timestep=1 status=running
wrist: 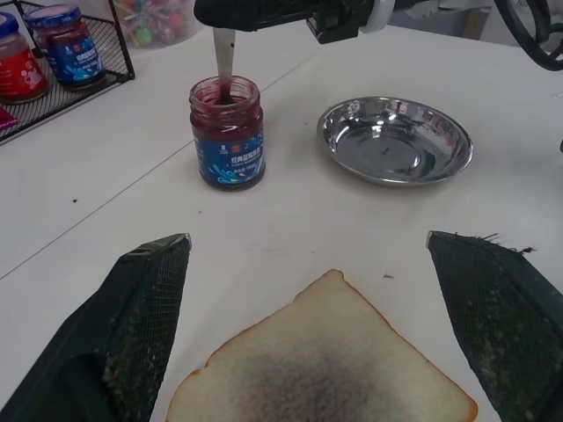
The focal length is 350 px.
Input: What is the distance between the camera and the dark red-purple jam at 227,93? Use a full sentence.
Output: The z-distance from the camera to the dark red-purple jam at 227,93 is 26.7 cm.
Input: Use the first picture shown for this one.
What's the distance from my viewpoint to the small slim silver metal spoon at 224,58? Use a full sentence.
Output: The distance between the camera and the small slim silver metal spoon at 224,58 comes out to 24.5 cm.
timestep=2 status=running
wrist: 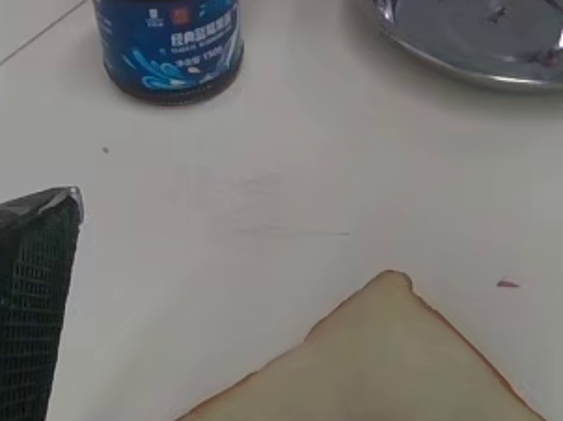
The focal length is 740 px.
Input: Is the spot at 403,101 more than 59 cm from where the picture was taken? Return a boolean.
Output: false
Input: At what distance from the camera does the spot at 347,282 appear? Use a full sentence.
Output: The picture puts the spot at 347,282 at a depth of 23.7 cm.
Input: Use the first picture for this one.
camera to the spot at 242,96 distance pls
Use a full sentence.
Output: The spot at 242,96 appears at a camera distance of 26.7 cm.
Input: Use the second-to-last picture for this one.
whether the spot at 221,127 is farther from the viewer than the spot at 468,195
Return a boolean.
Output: false
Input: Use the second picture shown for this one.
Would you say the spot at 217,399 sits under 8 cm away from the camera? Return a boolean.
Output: false
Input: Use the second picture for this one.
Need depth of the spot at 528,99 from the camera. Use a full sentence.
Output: Seen from the camera, the spot at 528,99 lies at a depth of 29.5 cm.
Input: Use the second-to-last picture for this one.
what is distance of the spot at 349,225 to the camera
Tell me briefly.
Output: The depth of the spot at 349,225 is 26.8 cm.
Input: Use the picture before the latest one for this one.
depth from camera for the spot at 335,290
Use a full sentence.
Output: The camera is separated from the spot at 335,290 by 21.6 cm.
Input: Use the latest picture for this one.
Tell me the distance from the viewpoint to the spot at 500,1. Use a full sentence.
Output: From where the picture was taken, the spot at 500,1 is about 33.3 cm away.
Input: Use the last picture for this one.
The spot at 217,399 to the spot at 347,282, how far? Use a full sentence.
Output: From the spot at 217,399 to the spot at 347,282 it is 5.8 cm.
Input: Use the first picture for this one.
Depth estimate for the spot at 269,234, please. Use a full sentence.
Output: The z-distance from the camera to the spot at 269,234 is 26.1 cm.
